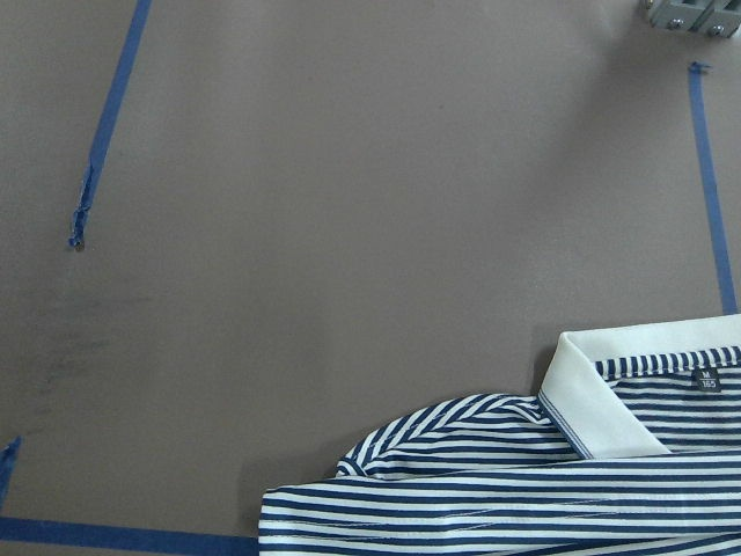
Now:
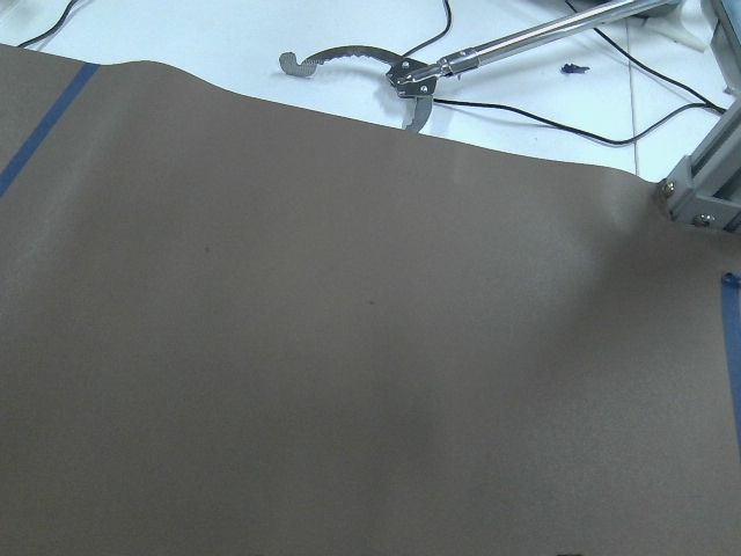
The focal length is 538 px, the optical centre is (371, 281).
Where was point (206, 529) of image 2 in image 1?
[363, 258]
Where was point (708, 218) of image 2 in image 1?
[678, 21]
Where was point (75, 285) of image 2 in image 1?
[219, 113]
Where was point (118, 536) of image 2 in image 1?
[307, 268]
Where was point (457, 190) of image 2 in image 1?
[488, 16]
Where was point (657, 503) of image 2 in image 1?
[650, 216]
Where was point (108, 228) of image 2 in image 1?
[227, 69]
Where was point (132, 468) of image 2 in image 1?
[303, 228]
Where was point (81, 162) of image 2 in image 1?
[187, 19]
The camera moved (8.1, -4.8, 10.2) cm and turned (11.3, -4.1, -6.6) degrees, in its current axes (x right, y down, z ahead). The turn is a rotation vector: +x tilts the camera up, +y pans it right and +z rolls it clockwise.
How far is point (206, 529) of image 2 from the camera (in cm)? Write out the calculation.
In image 1: (363, 258)
Lens distortion: small
With the camera's turn undone = (363, 258) rotated by (-11.3, 4.1, 6.6) degrees = (398, 366)
Disparity in x = 398 − 206 = 192 px
Pixels from centre = 398 − 371 = 27 px
Depth = (focal length × move right − pixels from centre × move ahead) / disparity = (538 × 8.1 − 27 × 10.2) / 192 = (4357.8 − 275.4) / 192 = 4082.4 / 192 = 21.3 cm
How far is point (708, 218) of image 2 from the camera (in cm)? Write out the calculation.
In image 1: (678, 21)
Lens distortion: small
With the camera's turn undone = (678, 21) rotated by (-11.3, 4.1, 6.6) degrees = (730, 171)
Disparity in y = 171 − 218 = -47 px
Pixels from centre = 171 − 281 = -110 px
Depth = (focal length × move down − pixels from centre × move ahead) / disparity = (538 × (-4.8) − (-110) × 10.2) / (-47) = (-2582.4 − (-1122)) / (-47) = -1460.4 / (-47) = 31.1 cm
